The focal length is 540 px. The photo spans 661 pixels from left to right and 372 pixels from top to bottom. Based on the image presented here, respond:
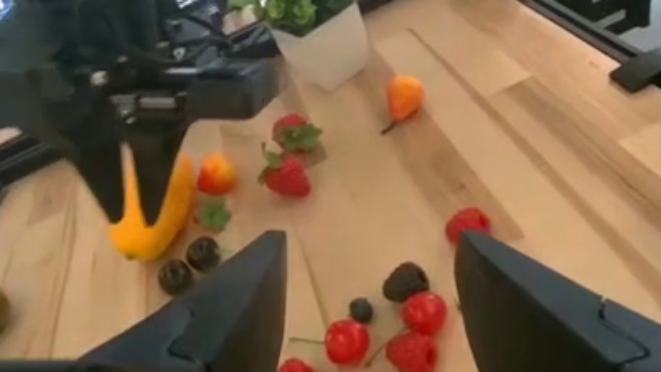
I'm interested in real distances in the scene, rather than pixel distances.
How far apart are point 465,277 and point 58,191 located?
0.561 metres

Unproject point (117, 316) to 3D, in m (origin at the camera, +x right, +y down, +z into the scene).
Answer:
(-0.157, 0.096, 0.397)

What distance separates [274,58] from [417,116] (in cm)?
23.2

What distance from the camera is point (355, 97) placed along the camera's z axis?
49.0 centimetres

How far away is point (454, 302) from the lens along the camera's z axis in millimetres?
307

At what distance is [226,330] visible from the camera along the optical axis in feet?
0.213

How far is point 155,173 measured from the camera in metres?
0.306

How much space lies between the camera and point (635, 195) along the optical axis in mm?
313

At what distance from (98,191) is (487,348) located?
0.913 feet

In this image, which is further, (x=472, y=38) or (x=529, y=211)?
(x=472, y=38)

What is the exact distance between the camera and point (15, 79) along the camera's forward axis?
0.705ft

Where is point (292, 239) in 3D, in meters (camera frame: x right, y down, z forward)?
(-0.027, 0.038, 0.389)

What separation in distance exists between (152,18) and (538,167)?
256mm

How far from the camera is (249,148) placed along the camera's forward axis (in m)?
0.491

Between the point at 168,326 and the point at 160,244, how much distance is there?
1.193 ft

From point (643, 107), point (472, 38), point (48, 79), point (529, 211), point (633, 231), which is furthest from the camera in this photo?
point (472, 38)

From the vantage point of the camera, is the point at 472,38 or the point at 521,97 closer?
the point at 521,97

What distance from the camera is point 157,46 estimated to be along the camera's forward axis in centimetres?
28.0

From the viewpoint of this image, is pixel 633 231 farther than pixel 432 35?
No

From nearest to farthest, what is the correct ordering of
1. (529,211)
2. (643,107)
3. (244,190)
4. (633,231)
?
(633,231) → (529,211) → (643,107) → (244,190)

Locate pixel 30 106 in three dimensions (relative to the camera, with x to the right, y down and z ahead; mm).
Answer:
(-128, -34, 225)

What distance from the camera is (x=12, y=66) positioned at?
215 mm

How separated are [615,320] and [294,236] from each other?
0.329 metres
